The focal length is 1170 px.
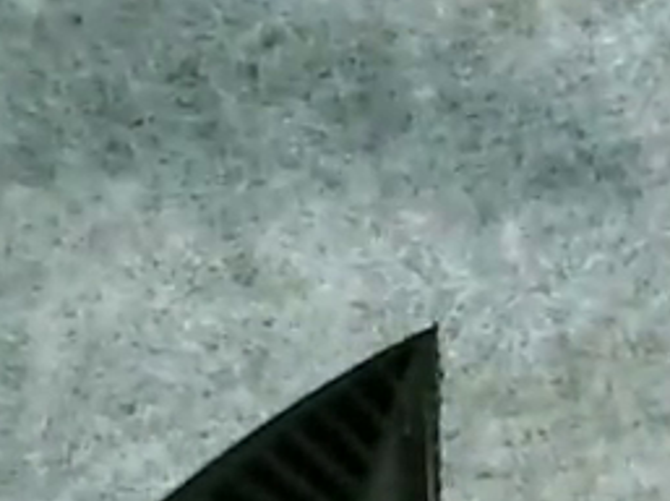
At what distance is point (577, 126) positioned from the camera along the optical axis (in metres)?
0.134

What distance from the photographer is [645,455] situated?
0.523ft

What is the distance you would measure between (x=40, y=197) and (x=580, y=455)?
78 mm

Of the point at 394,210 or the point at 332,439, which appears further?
the point at 394,210

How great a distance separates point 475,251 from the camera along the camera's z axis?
145 millimetres

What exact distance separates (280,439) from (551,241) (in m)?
0.049

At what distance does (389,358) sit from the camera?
12.3cm

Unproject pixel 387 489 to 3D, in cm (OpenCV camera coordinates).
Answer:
(0.5, 2.2, 11.1)

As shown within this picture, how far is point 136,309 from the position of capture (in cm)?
15.5

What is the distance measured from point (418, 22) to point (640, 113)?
1.09 inches

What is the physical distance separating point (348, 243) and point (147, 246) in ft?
0.081

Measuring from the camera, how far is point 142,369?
0.526 ft

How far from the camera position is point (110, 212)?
0.485ft

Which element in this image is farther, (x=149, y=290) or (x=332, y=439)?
(x=149, y=290)

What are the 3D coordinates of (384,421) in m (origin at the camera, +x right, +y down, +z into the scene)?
(0.005, 0.016, 0.114)

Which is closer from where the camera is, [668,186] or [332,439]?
[332,439]

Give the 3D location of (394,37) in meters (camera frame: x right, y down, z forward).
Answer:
(0.007, -0.024, 0.131)

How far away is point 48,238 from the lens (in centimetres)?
15.1

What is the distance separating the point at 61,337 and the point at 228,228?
2.8 cm

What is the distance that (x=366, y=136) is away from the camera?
0.138 m

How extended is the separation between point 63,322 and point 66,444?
0.068 feet
